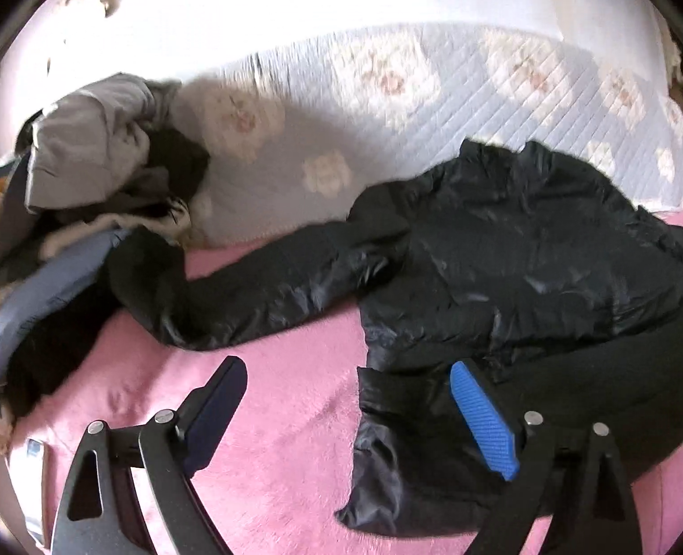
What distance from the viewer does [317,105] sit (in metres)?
0.456

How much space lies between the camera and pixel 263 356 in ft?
0.828

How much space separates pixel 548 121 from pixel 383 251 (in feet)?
1.521

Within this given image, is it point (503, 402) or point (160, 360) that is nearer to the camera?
point (503, 402)

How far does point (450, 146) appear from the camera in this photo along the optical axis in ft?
1.451

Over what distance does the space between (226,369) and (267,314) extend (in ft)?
0.652

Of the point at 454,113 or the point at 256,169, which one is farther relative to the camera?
the point at 256,169

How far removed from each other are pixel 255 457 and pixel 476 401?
17.3 centimetres

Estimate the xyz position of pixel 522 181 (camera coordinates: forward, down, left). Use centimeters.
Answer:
(39.1, -16.9, -31.6)

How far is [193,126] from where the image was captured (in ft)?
1.612

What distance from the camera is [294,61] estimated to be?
1.368 feet

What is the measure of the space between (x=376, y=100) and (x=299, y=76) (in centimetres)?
15.8

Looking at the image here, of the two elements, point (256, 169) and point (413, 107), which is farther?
point (256, 169)

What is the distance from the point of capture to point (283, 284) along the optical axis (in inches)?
12.37

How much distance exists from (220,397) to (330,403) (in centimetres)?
14.1

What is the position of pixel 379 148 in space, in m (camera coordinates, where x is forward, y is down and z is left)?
(0.473, -0.238, -0.069)

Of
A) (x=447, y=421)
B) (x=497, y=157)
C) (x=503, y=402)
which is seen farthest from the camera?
(x=497, y=157)

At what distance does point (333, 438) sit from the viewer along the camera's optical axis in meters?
0.181

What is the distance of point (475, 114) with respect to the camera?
0.408 meters

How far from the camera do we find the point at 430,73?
0.391 meters

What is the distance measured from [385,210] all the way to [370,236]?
98 millimetres

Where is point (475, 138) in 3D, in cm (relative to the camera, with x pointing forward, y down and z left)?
(42.7, -26.0, -24.6)

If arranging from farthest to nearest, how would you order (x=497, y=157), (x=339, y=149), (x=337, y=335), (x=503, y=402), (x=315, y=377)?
(x=339, y=149)
(x=497, y=157)
(x=337, y=335)
(x=315, y=377)
(x=503, y=402)
